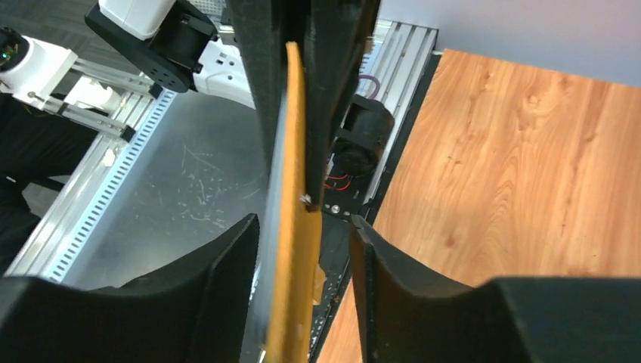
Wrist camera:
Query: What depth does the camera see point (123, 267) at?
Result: 56.5 cm
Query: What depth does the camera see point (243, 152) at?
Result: 60.3 cm
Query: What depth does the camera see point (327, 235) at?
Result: 51.8 cm
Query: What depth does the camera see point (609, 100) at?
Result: 51.1 cm
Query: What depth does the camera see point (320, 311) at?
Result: 48.0 cm
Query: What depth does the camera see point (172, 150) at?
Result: 63.7 cm
